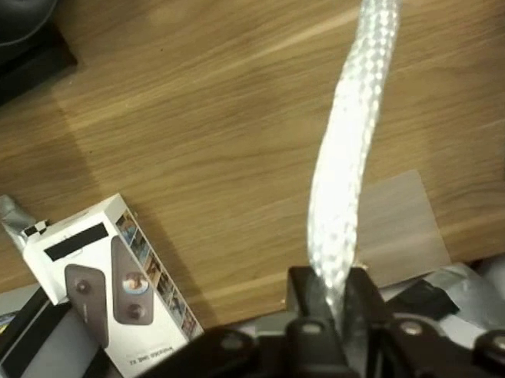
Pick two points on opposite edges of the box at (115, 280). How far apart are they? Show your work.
True size ≈ 12.2 cm
Edges: (74, 307), (156, 254)
Size in pixels = √((156 - 74)² + (307 - 254)²) = 98 px
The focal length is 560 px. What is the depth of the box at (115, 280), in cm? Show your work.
Distance = focal length · true size / size in pixels = 560 · 12.2 / 98 = 69.7 cm
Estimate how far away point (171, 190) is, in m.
0.69
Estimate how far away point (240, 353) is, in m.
0.12
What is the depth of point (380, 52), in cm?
16.9
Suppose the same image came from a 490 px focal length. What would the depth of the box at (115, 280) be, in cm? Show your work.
Distance = focal length · true size / size in pixels = 490 · 12.2 / 98 = 61.0 cm
